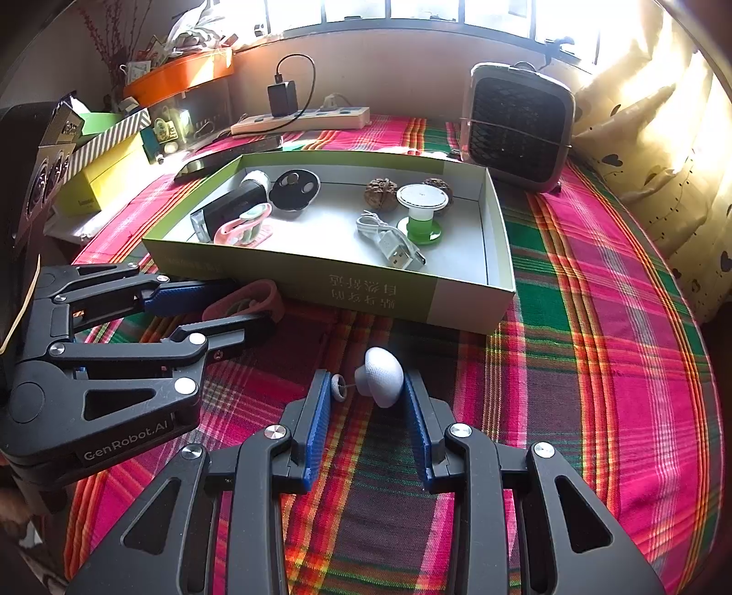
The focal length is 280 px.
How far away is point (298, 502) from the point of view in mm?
94

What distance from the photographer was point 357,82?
0.441 m

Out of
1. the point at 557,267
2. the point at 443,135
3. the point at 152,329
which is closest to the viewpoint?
the point at 152,329

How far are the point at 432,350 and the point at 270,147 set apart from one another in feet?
1.092

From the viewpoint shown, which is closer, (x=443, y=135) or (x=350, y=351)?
(x=350, y=351)

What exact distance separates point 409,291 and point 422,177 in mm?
143

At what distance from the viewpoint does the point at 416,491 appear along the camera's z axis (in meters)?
0.096

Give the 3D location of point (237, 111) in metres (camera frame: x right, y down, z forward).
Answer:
(-0.319, -0.491, 0.530)

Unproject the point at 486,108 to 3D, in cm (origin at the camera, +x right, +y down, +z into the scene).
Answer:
(12.0, -19.4, 20.6)

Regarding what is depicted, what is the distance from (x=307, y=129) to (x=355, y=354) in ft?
1.383

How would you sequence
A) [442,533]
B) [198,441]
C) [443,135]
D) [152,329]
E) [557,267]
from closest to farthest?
1. [442,533]
2. [198,441]
3. [152,329]
4. [557,267]
5. [443,135]

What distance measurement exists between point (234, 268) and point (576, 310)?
0.219m

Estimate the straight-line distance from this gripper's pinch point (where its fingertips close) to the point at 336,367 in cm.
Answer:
1.7

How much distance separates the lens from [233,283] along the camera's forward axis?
0.155m

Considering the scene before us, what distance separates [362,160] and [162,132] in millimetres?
584

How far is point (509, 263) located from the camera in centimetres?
12.5

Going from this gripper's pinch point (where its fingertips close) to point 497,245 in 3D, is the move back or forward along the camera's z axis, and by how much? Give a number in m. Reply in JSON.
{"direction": "forward", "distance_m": 0.025}

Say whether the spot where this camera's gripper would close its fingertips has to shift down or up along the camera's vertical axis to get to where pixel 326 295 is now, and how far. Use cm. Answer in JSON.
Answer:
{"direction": "up", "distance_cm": 4.3}

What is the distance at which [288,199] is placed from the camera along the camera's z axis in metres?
0.216

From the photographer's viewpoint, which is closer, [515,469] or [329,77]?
[515,469]

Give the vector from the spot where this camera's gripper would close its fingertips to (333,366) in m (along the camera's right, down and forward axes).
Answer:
(-0.016, -0.008, 0.006)

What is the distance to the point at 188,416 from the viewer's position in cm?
7.5

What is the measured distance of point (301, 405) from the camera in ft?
0.308

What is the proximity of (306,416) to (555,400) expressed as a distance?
4.79 inches

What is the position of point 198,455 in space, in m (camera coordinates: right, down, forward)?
(-0.047, 0.042, 0.062)

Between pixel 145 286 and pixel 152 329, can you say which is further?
pixel 152 329

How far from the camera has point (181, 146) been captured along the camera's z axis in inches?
17.70
